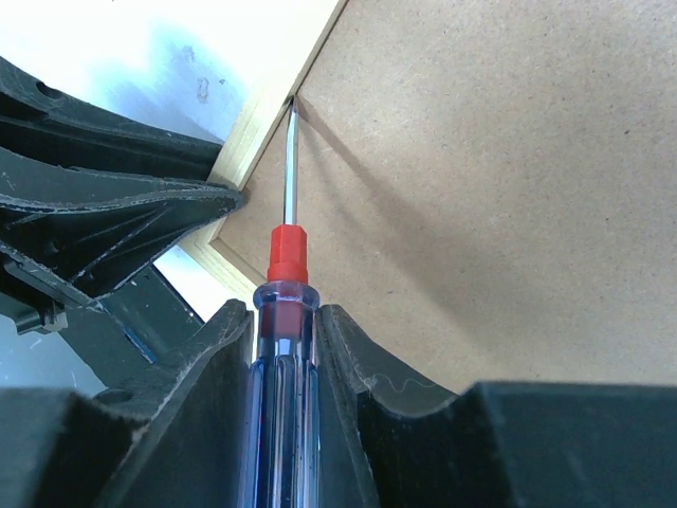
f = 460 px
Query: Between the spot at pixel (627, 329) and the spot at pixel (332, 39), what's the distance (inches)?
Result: 6.0 inches
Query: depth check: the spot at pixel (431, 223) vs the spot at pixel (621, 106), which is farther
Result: the spot at pixel (431, 223)
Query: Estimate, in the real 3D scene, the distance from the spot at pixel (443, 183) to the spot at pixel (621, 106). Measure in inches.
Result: 2.3 inches
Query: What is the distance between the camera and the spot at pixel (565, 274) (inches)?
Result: 6.9 inches
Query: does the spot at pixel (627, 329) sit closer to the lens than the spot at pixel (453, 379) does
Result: yep
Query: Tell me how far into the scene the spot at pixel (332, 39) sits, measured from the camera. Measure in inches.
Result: 6.8 inches
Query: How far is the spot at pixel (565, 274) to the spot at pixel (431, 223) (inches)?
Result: 2.0 inches
